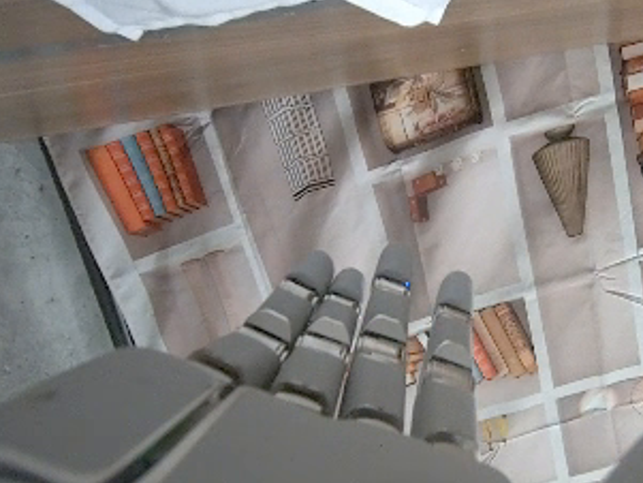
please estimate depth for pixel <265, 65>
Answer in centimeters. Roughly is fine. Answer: 51 cm
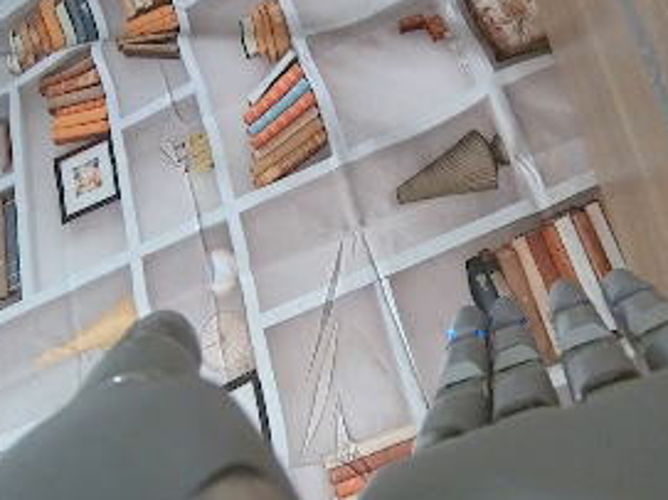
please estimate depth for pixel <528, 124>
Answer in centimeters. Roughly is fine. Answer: 61 cm
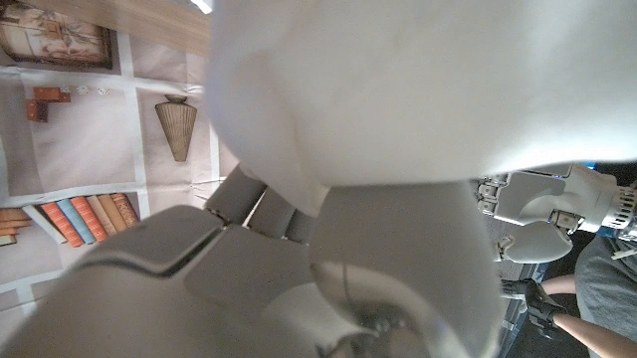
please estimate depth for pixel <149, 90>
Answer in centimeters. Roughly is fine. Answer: 45 cm
